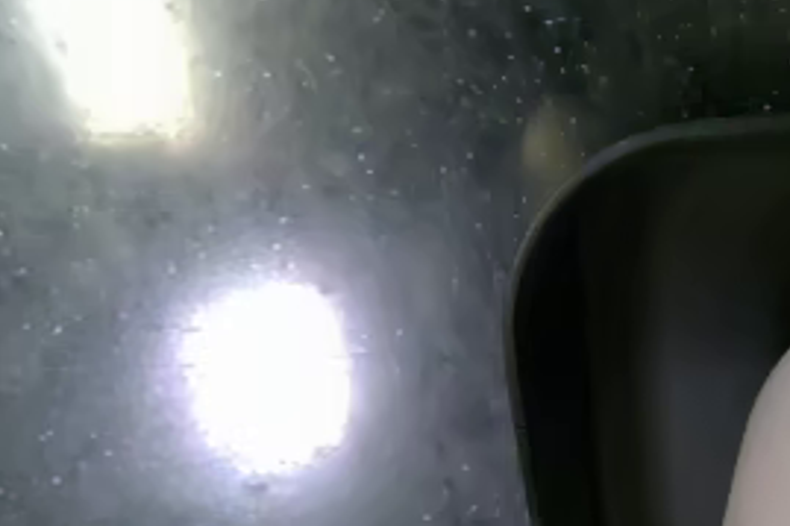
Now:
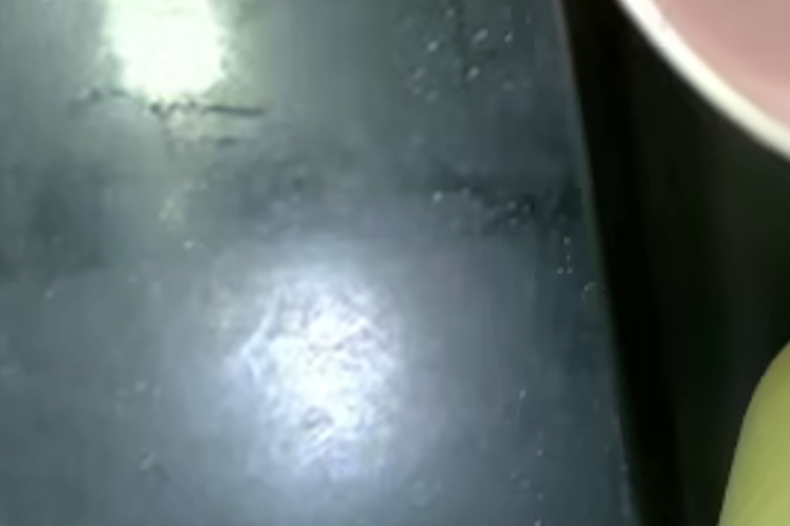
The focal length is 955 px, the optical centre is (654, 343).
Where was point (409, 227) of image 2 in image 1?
out of view
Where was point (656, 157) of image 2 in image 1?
out of view
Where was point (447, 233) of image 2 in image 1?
out of view
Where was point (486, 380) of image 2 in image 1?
out of view
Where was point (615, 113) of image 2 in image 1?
out of view
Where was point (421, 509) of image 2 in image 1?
out of view
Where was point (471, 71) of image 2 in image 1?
out of view
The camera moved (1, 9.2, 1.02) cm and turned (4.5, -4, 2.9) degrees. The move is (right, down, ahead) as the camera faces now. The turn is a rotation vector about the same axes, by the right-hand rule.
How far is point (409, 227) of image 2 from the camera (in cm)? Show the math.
Same point in image 1: out of view, so can't triangulate
Depth by eye ≈ 16.0 cm
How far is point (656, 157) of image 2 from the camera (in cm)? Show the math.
Same point in image 1: out of view, so can't triangulate
Depth by eye ≈ 16.1 cm
